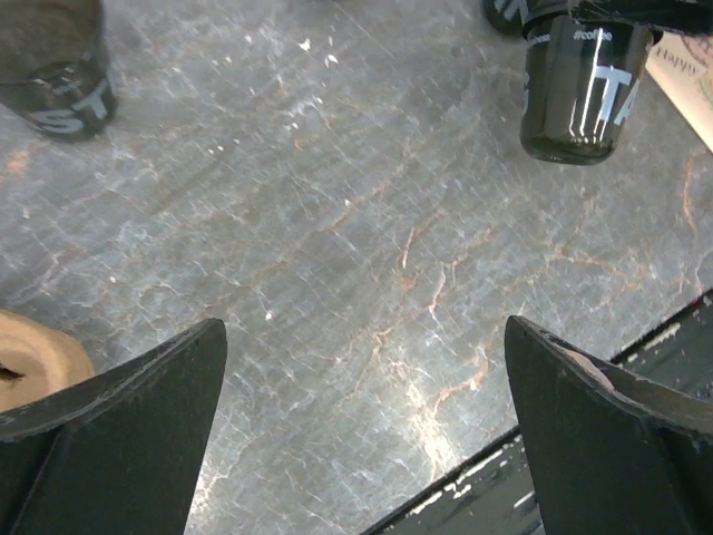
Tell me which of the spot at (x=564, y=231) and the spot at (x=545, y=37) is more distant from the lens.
spot at (x=564, y=231)
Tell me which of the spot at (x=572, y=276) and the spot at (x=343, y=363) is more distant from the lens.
spot at (x=572, y=276)
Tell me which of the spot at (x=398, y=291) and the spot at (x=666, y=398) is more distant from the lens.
spot at (x=398, y=291)
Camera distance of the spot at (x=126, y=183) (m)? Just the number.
0.345
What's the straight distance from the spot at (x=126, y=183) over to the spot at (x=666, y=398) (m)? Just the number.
0.351
